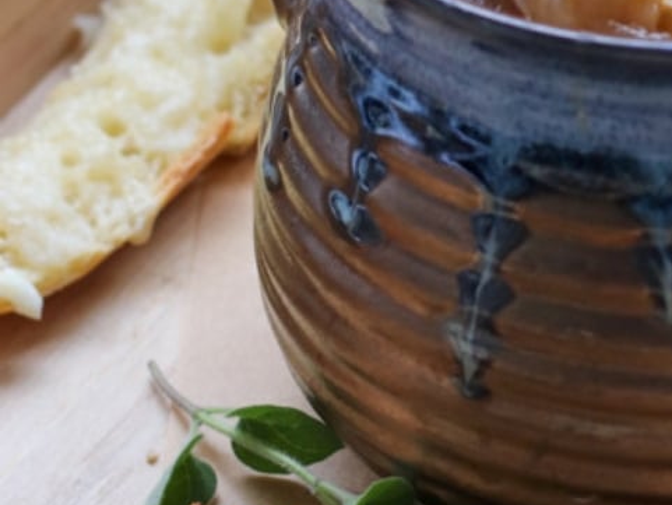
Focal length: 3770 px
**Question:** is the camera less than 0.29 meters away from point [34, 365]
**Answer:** no

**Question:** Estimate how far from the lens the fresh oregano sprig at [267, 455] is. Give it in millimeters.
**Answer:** 539

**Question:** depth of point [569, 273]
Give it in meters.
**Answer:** 0.492

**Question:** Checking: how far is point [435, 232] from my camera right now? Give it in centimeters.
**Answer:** 50.2

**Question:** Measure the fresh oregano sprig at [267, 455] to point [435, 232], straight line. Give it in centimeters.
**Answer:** 5.8

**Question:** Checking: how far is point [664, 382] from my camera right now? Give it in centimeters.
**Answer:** 49.3

